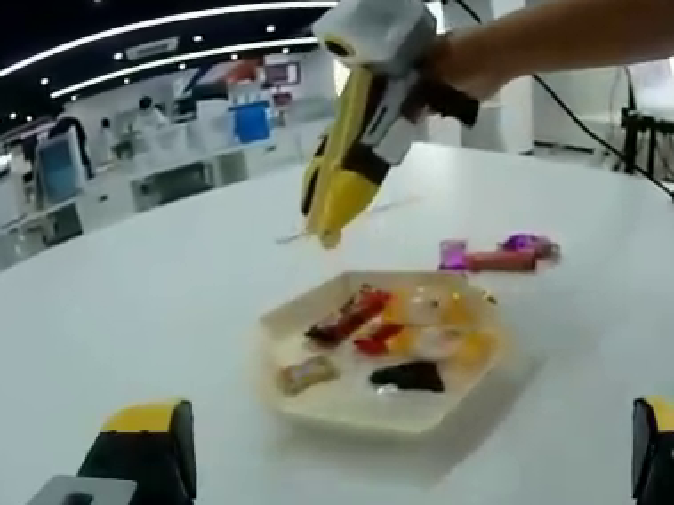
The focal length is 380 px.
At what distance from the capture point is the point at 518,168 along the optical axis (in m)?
0.83

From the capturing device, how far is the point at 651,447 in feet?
0.19

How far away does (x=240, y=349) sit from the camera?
355 millimetres

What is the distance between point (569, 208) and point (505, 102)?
13.120ft

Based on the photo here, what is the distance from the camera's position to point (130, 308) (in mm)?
472

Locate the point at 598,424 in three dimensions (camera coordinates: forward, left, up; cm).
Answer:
(18.9, -16.9, -12.0)

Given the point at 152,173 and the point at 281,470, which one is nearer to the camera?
the point at 281,470

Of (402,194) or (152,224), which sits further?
(152,224)

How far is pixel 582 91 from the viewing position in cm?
368.9

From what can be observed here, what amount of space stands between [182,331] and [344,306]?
0.632 feet

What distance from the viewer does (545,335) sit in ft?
0.94

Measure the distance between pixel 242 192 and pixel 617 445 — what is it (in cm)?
98.3

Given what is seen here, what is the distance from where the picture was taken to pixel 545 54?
0.22 m

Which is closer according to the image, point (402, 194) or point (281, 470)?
point (281, 470)

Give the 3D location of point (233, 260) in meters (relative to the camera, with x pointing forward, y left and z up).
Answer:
(0.570, 0.161, -0.013)

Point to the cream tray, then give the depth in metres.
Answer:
(358, 416), 0.246 metres

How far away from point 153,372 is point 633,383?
0.43 meters

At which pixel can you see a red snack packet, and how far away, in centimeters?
[354,313], 34.7 centimeters

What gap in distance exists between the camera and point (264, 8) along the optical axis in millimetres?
4646

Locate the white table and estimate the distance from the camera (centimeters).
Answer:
(93,329), 42.9 centimeters
